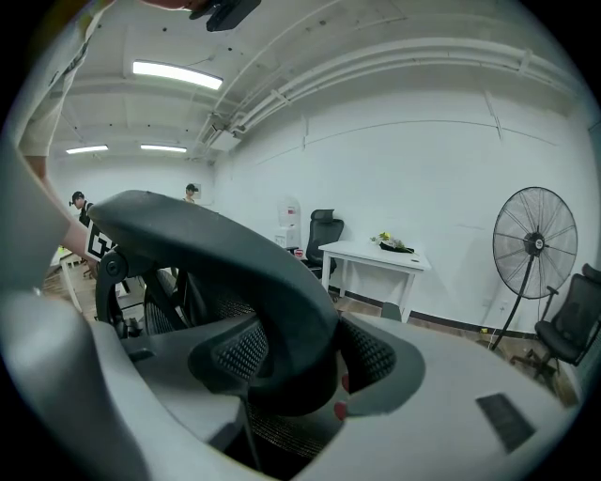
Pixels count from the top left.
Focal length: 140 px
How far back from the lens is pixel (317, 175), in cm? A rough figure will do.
Approx. 216 centimetres.

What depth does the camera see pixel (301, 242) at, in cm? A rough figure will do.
Approx. 254 centimetres.

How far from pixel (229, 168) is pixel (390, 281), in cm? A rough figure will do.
Approx. 535 centimetres.

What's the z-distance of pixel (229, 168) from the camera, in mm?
Approx. 4212 millimetres.

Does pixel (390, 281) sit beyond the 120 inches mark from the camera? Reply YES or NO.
NO.

